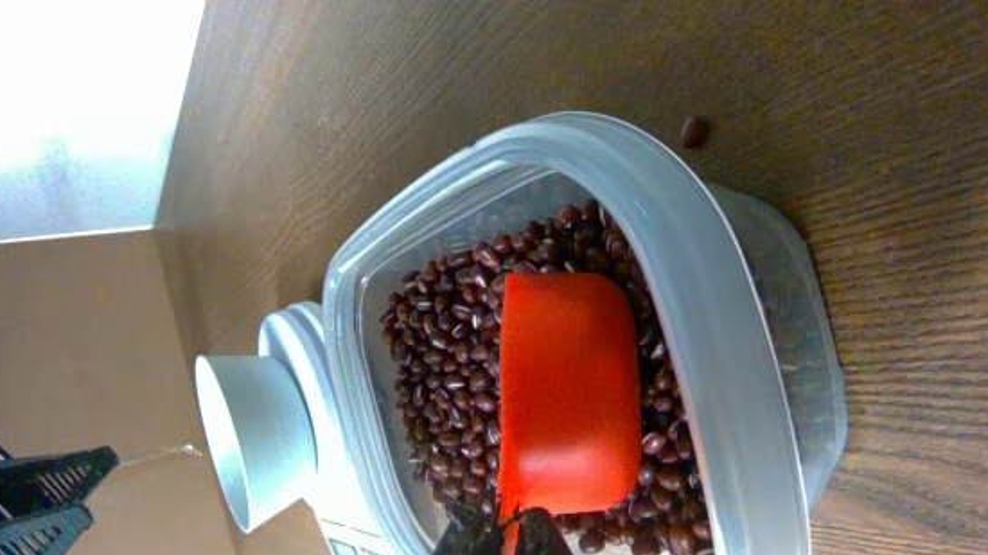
I'd like to know the width of the scoop.
[a] 1.7 inches
[b] 1.2 inches
b
I need the length of the scoop.
[a] 0.5 inches
[b] 1.3 inches
[c] 2.1 inches
[d] 0.8 inches
c
How far is the scoop from where the picture was taken?
[a] 8.0 inches
[b] 21.9 inches
[c] 4.8 inches
[d] 13.2 inches
c
